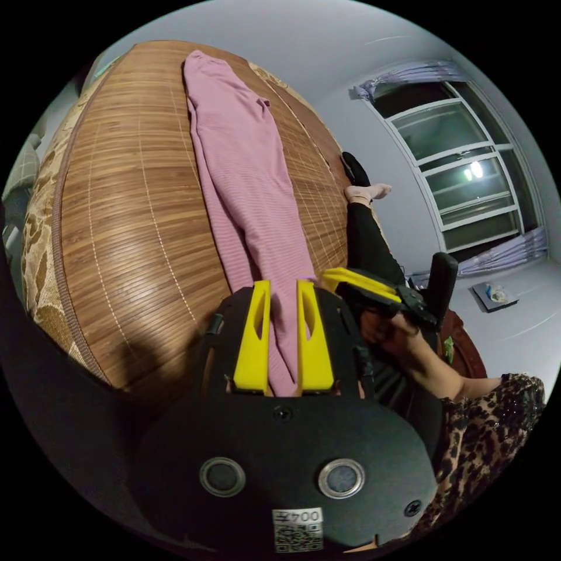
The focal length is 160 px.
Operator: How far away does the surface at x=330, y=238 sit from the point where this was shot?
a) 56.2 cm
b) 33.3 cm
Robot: a
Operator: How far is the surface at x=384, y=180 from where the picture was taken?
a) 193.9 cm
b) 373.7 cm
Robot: a
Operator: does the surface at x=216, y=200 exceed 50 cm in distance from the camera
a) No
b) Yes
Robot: a
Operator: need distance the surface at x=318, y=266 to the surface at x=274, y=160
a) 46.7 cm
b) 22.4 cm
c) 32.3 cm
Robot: c
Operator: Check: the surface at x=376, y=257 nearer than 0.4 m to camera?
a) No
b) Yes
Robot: a
